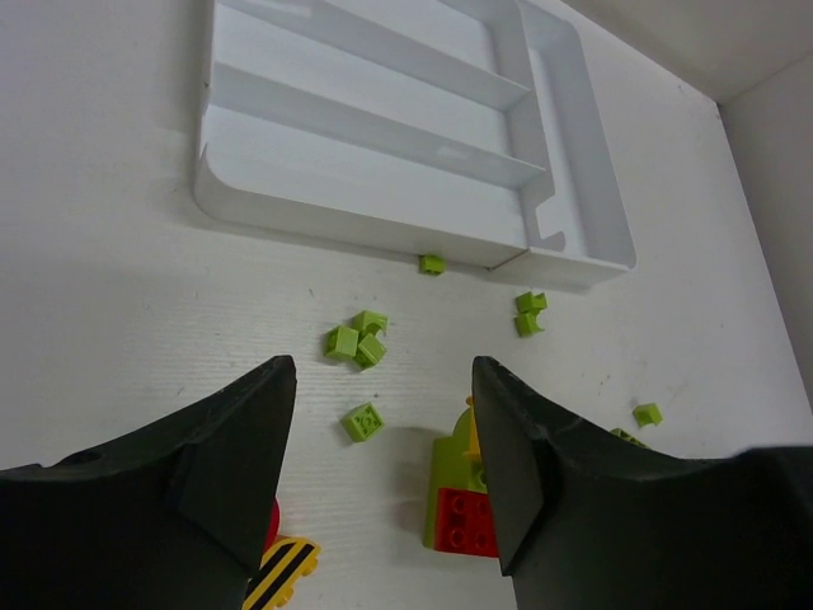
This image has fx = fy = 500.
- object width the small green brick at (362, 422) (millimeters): 20
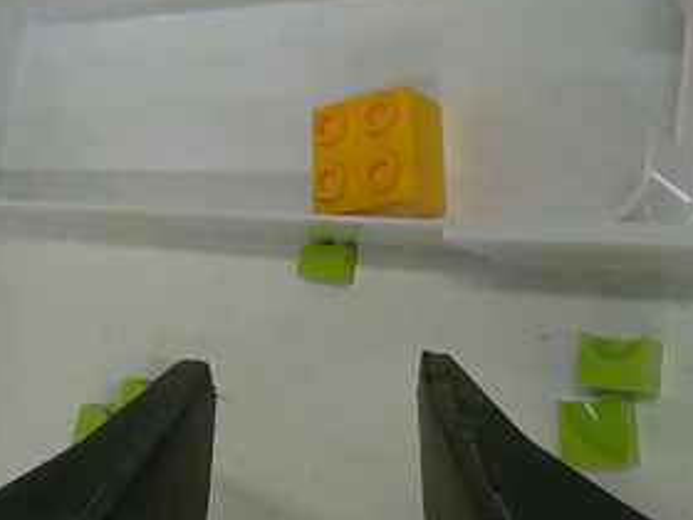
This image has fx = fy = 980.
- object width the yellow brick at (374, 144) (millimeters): 35
